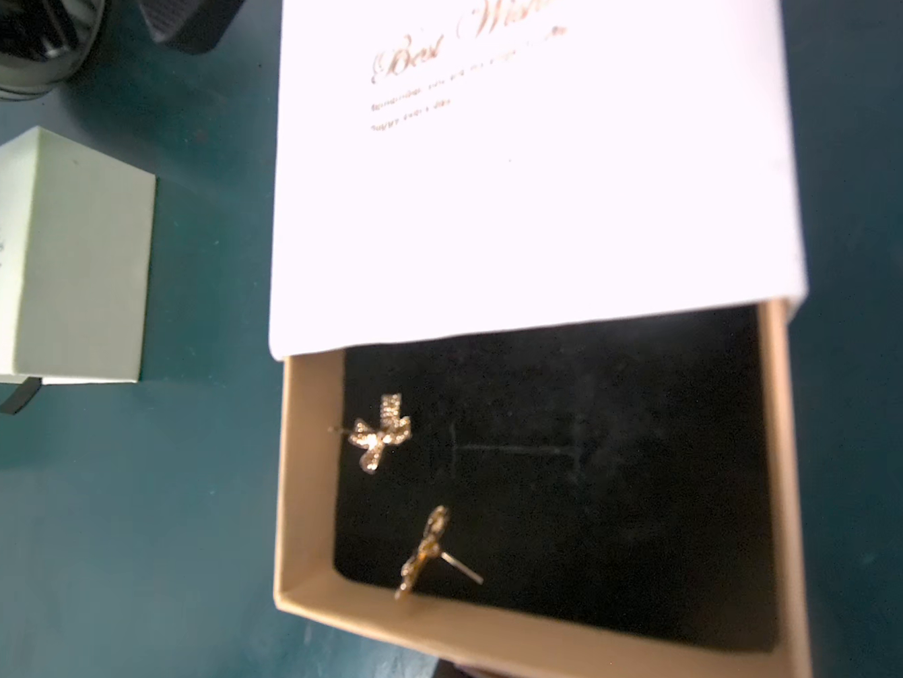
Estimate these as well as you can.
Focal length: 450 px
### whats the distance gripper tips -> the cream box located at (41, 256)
roughly 7.5 inches

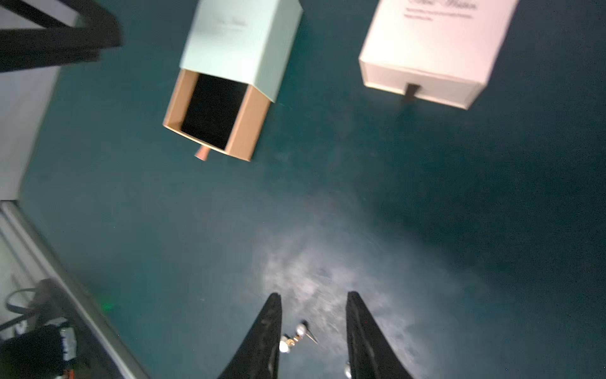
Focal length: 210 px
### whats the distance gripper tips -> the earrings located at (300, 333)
roughly 4.6 inches

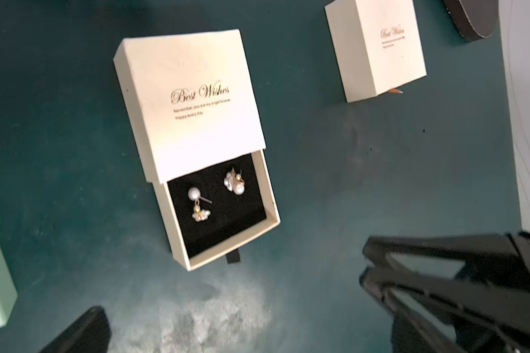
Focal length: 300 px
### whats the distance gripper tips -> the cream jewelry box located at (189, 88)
roughly 5.1 inches

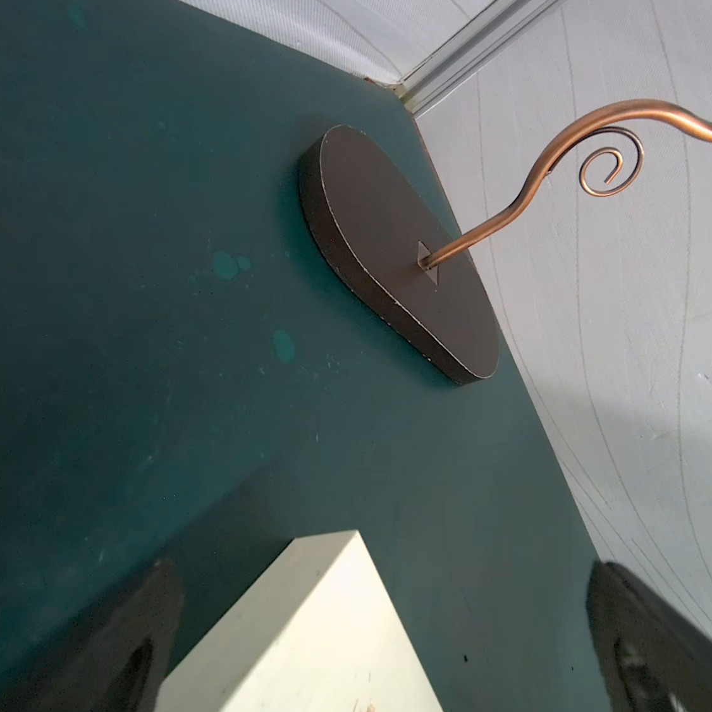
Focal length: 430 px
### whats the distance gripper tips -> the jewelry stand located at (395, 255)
roughly 8.3 inches

